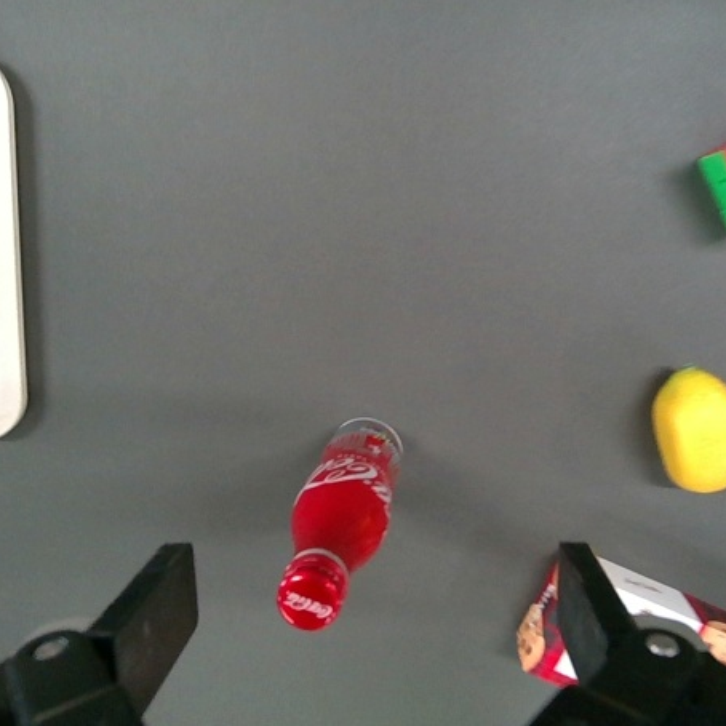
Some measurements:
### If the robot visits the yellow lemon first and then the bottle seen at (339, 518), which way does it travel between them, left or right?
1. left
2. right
1.

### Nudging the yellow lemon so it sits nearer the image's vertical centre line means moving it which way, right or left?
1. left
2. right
1.

